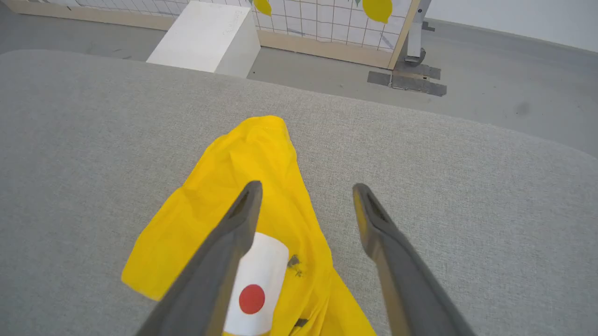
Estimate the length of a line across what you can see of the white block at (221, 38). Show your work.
True span: about 28.5 cm
Edge pixels: (168, 30), (260, 45)
Span in pixels = sqrt((260 - 168)^2 + (45 - 30)^2) = 93 px
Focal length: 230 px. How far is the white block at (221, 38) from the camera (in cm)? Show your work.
Distance = focal length * true span / span in pixels = 230 * 28.5 / 93 = 70.5 cm
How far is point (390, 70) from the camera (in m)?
0.762
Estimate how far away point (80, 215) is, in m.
0.243
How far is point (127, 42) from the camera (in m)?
0.889
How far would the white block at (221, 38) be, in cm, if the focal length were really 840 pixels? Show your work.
Distance = focal length * true span / span in pixels = 840 * 28.5 / 93 = 257.4 cm
